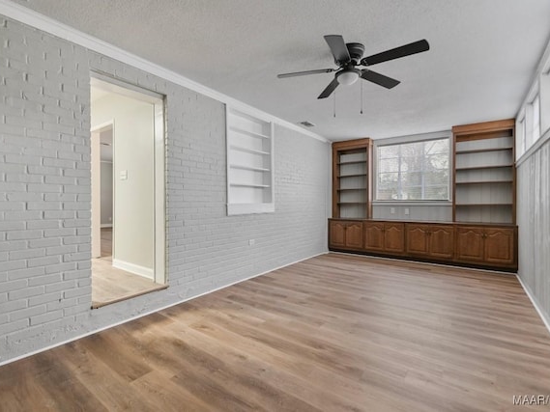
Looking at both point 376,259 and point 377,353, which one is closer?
point 377,353

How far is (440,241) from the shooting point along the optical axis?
556 centimetres

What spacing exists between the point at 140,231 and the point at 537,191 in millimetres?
4950

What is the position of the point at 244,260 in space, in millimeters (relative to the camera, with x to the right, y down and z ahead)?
(-483, 848, 4408)

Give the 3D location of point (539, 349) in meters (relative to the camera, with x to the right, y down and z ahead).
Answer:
(2.12, 1.16, 2.38)

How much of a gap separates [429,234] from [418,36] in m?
4.08

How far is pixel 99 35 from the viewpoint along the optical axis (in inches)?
99.9

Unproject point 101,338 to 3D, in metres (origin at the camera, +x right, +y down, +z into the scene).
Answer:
(-1.55, 1.18, 2.51)

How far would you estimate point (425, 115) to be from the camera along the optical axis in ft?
16.0

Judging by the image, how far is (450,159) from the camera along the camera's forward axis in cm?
580

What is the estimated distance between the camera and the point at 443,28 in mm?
2483

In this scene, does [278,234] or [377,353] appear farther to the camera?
[278,234]

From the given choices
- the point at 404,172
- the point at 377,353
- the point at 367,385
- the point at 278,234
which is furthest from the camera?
the point at 404,172

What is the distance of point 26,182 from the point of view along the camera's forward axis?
2.21 meters

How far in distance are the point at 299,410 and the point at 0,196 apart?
8.41ft

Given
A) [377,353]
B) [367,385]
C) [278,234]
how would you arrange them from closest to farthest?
[367,385], [377,353], [278,234]

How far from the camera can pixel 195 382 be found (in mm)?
1921

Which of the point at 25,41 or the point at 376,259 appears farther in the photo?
the point at 376,259

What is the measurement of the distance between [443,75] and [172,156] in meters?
3.27

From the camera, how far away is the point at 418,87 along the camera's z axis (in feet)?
12.2

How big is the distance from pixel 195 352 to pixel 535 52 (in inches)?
165

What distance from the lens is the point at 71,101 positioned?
8.12 ft

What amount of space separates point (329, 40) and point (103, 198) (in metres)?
11.5
